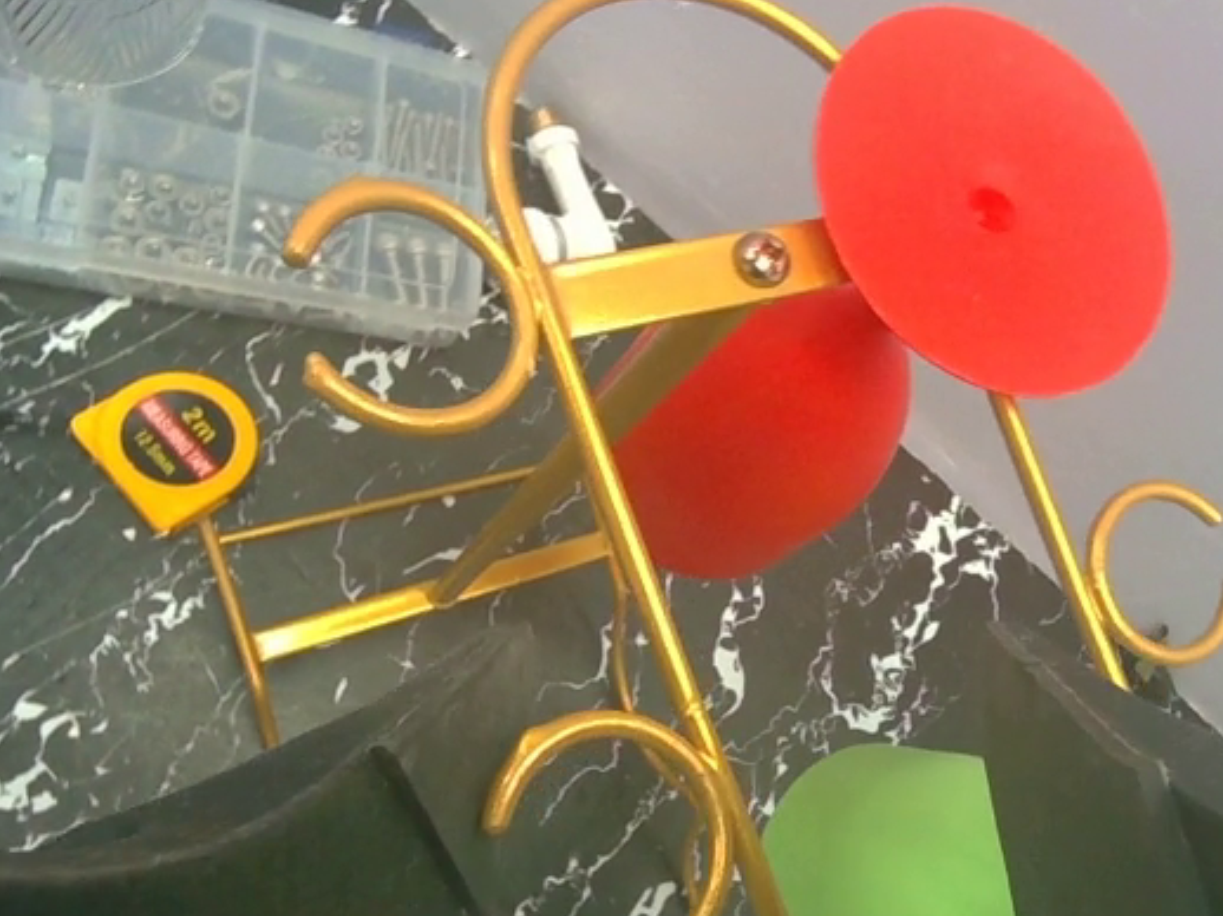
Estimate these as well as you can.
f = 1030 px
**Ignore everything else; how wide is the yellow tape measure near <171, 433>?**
5.6 cm

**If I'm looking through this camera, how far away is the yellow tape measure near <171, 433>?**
40.4 cm

